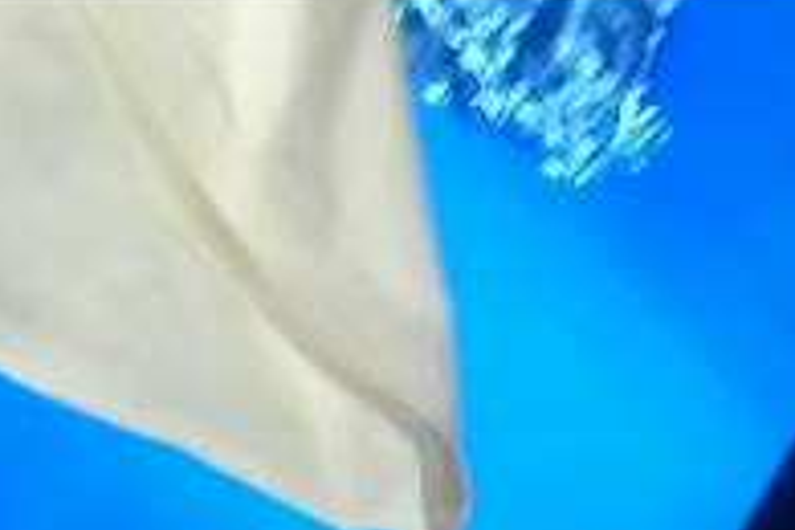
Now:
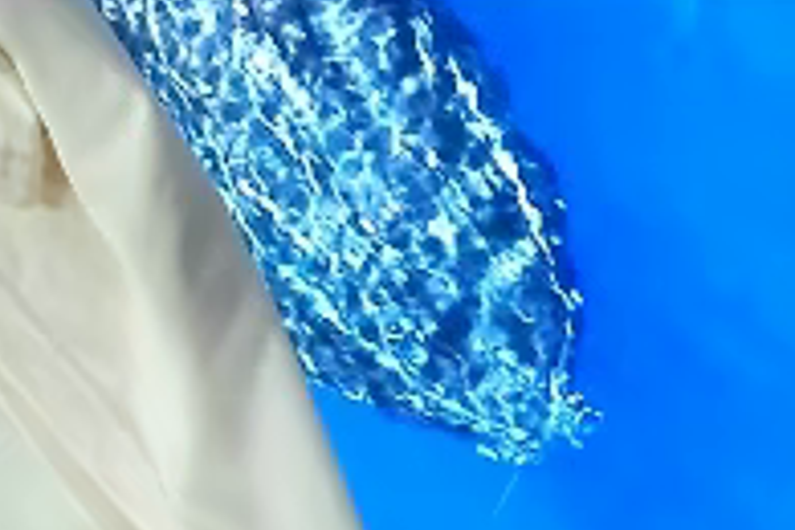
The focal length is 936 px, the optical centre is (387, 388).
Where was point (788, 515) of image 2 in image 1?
out of view
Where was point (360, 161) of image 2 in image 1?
out of view
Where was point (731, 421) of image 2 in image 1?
[767, 164]
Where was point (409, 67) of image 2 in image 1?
out of view
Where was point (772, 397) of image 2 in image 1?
out of view
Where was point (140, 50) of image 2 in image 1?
out of view
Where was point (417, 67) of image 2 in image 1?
out of view
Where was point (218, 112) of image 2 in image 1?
out of view
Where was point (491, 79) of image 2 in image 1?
out of view
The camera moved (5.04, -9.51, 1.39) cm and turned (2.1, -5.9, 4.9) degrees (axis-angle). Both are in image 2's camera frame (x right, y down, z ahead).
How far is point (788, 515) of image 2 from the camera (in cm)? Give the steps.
In image 1: out of view, so can't triangulate
Estimated depth: about 32.1 cm
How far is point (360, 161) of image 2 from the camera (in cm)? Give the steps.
In image 1: out of view, so can't triangulate
Estimated depth: about 32.6 cm
